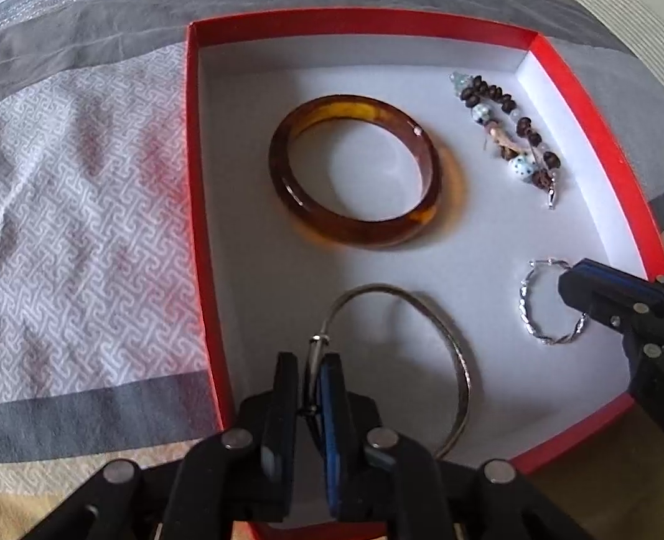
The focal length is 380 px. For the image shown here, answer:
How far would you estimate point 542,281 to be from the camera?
158 mm

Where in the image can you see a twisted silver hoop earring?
(537,319)

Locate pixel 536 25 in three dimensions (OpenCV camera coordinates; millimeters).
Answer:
(204, -236, 278)

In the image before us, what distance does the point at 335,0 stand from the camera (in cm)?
22.8

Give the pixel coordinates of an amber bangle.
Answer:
(353, 169)

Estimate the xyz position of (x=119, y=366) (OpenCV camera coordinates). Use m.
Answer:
(-0.074, 0.034, 0.117)

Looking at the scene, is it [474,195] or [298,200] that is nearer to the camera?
[298,200]

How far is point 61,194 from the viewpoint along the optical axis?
0.450ft

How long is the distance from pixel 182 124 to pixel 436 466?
0.17 metres

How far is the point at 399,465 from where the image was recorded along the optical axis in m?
0.07

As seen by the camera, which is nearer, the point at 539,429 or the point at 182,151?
the point at 539,429

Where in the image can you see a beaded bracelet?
(509, 126)

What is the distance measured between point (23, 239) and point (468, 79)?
246mm

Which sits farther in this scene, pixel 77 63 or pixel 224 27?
pixel 77 63

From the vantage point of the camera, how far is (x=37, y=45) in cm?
18.2

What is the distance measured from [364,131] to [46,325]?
16.2 cm

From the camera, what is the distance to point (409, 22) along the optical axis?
167 millimetres

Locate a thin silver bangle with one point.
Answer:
(459, 356)

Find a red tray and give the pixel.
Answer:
[579, 100]

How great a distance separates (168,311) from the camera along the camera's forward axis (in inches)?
5.01

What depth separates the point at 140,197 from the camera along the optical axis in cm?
14.1

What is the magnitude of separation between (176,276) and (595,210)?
0.706 feet
